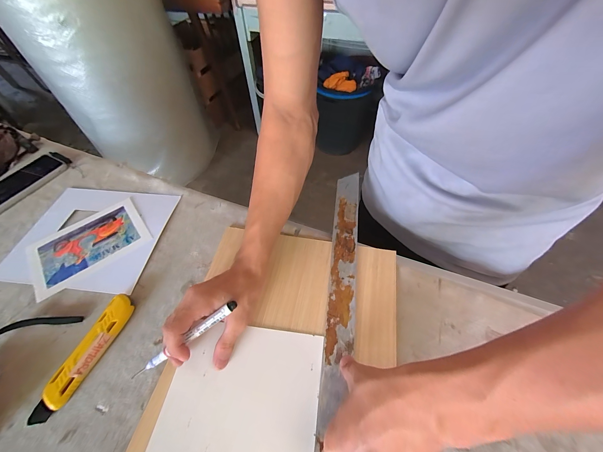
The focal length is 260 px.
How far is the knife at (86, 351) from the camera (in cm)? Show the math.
Opposite edges: (129, 297), (32, 424)
Physical size parallel to the image plane ≈ 19.5 cm
Size in pixels = √((129 - 32)² + (424 - 297)²) = 160 px
Depth = focal length × physical size / size in pixels = 260 × 19.5 / 160 = 31.7 cm
